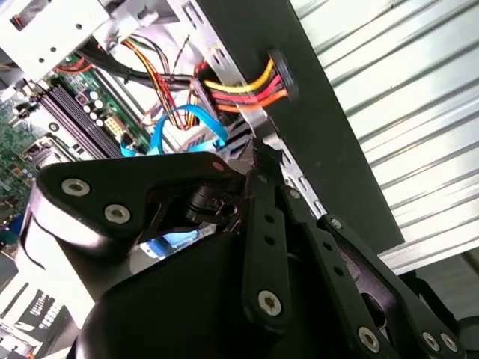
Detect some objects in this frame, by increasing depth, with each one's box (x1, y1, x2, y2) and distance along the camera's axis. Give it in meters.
yellow red cable bundle: [204, 59, 288, 113]; 0.144 m
yellow red cable bundle: [123, 40, 191, 130]; 0.255 m
corrugated metal panel: [292, 0, 479, 247]; 0.317 m
black ram module: [40, 85, 123, 159]; 0.318 m
green motherboard: [0, 72, 149, 215]; 0.342 m

